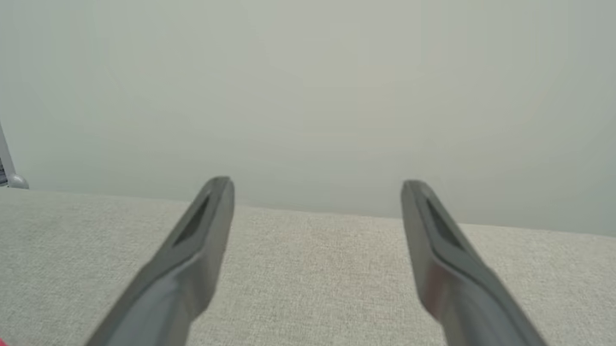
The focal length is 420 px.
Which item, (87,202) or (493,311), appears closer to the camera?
(493,311)

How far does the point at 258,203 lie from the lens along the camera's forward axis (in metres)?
0.77

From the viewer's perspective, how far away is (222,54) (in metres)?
0.66

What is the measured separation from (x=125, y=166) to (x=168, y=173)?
3.49 inches

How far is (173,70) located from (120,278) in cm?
42.0

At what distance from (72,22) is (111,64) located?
0.09m

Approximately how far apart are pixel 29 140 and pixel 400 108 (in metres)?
0.71

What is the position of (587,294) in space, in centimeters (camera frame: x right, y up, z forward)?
(24.0, -10.5, 36.6)

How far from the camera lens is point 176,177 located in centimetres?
78.0

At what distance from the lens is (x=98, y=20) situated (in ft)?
2.20

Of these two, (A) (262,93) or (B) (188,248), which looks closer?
(B) (188,248)

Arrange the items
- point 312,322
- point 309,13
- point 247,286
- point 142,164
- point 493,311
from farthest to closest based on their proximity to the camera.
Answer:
point 142,164, point 309,13, point 247,286, point 312,322, point 493,311

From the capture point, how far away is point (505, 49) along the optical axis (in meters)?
0.59

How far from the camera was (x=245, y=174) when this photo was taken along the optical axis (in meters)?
0.75

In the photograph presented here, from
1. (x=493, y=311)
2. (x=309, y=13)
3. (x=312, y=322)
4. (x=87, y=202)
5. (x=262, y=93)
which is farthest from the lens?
(x=262, y=93)

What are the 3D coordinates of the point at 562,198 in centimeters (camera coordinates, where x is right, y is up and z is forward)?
(40.4, -4.1, 67.3)

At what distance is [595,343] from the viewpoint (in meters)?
0.32

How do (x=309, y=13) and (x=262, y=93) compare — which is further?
(x=262, y=93)

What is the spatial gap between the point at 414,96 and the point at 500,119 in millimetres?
133

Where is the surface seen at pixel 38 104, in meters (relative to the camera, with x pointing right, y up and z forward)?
(-0.505, 0.128, 0.764)

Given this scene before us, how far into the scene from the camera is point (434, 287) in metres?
0.08

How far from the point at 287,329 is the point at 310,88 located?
426mm

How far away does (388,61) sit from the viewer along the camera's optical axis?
622 mm
